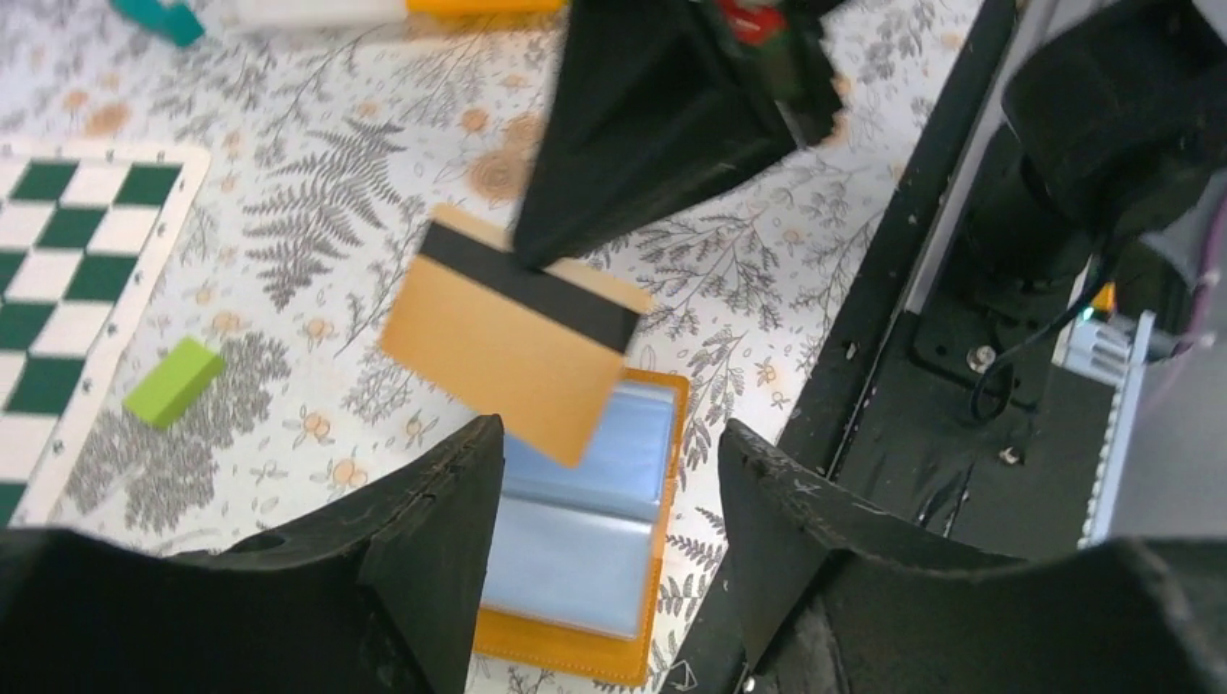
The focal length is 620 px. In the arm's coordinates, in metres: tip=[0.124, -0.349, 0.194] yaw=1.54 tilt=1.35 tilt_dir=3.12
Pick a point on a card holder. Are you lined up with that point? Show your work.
Card holder: pixel (576, 550)
Spot straight below the gripper: (621, 549)
Error right in the picture ≈ -0.020 m
Error up in the picture ≈ -0.001 m
Picture right, in the arm's axes = (cos(yaw), sin(yaw)) = (cos(1.54), sin(1.54)) = (0.031, 1.000)
Picture up, in the arm's axes = (-sin(yaw), cos(yaw)) = (-1.000, 0.031)
Move = error right × picture right + error up × picture up = -0.020 × (0.031, 1.000) + (-0.001) × (-1.000, 0.031) = (0.000, -0.020) m
Target = tip + move = (0.124, -0.349) + (0.000, -0.020) = (0.124, -0.369) m
Distance to move = √(0.000² + (-0.020)²) = 0.02000 m
Lined up (within 0.02 m)? 0.02000 ≥ 0.02, so no
